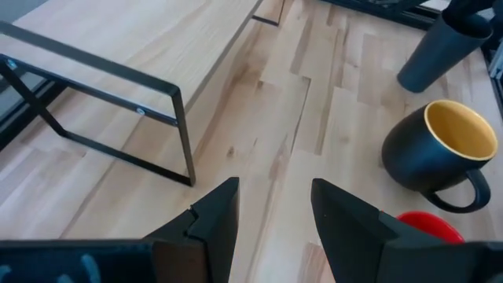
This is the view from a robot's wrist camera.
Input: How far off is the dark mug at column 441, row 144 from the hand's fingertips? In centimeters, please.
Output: 26.5 centimeters away.
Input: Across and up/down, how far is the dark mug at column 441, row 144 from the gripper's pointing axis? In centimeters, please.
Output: It's 20.0 centimeters right and 4.1 centimeters down in the gripper's frame.
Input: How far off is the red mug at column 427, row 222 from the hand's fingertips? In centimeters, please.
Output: 23.2 centimeters away.
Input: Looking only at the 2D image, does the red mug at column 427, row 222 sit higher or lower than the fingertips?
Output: In the 2D image, the red mug at column 427, row 222 appears lower than the fingertips.
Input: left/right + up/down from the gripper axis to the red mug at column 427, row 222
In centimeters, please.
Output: Aligning the claw with the red mug at column 427, row 222 in the tool frame takes 16.7 centimeters right and 10.9 centimeters down.
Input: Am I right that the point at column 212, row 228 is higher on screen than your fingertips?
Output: No.
